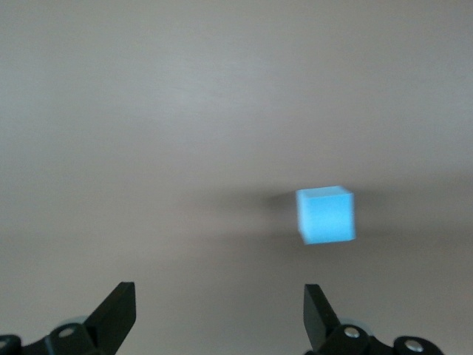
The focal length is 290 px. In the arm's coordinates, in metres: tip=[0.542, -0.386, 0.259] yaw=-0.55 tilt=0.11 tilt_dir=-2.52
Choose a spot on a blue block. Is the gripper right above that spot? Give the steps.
Blue block: at (325, 215)
Where the gripper would land: (239, 188)
Gap right in the picture ≈ 0.106 m
Gap up in the picture ≈ -0.017 m
Picture right, in the arm's axes = (cos(yaw), sin(yaw)) = (cos(-0.55), sin(-0.55)) = (0.853, -0.523)
Picture up, in the arm's axes = (-sin(yaw), cos(yaw)) = (0.523, 0.853)
Move = gap right · picture right + gap up · picture up = 0.106 · (0.853, -0.523) + (-0.017) · (0.523, 0.853) = (0.082, -0.070) m
New position = tip + move = (0.542, -0.386) + (0.082, -0.070) = (0.624, -0.456) m
Distance to move = √(0.082² + (-0.070)²) = 0.108 m
Lined up (within 0.02 m)? 0.108 ≥ 0.02, so no
